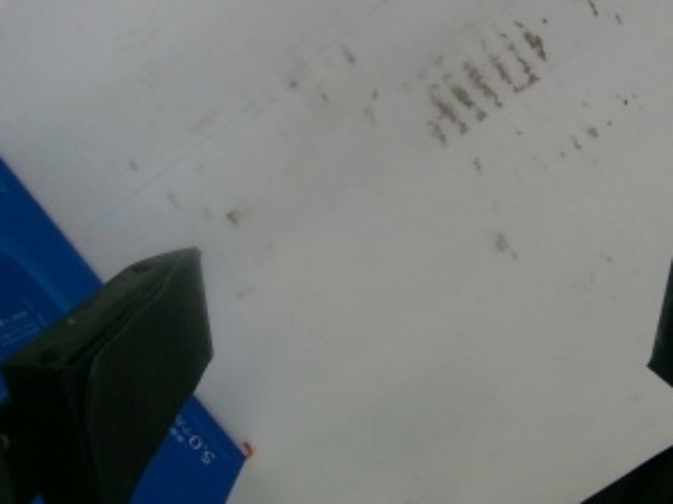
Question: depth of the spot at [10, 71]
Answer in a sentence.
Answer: From where the picture was taken, the spot at [10, 71] is about 0.264 m away.

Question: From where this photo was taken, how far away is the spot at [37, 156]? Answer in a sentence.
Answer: Measured from the camera, the spot at [37, 156] is 0.270 m away.

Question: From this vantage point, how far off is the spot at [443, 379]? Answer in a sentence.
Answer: Along the camera's viewing axis, the spot at [443, 379] is 0.276 m out.

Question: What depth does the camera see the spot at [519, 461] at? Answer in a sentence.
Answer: The spot at [519, 461] sits 0.282 m from the camera.

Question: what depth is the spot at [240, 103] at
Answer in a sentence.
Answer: The spot at [240, 103] sits 0.259 m from the camera.

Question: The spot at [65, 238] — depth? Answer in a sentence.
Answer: Measured from the camera, the spot at [65, 238] is 0.274 m away.

